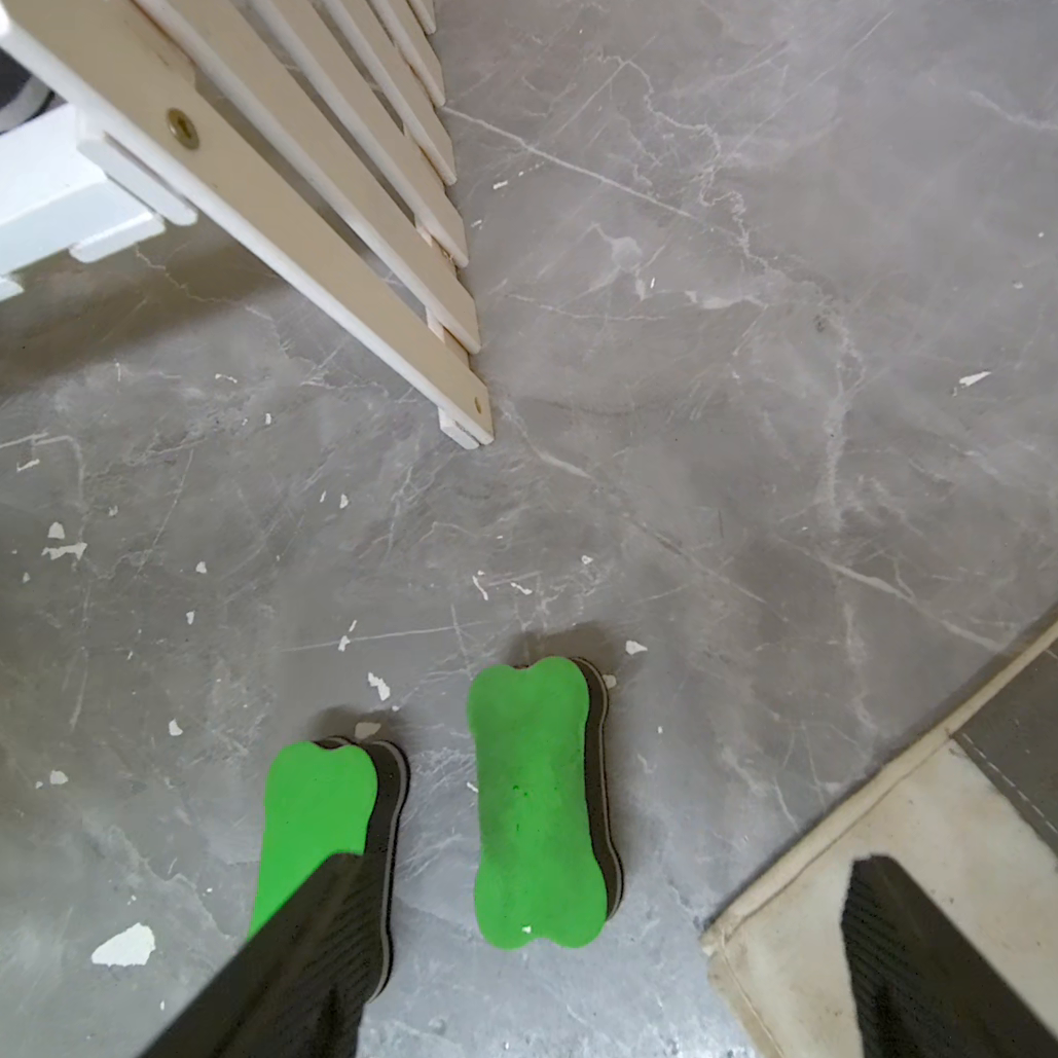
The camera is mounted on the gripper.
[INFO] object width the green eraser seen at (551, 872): 3.7 centimeters.
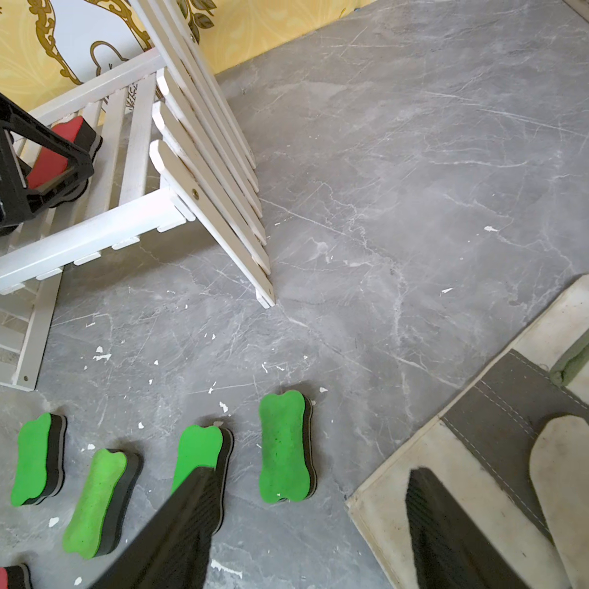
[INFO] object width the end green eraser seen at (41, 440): 4.1 centimeters.
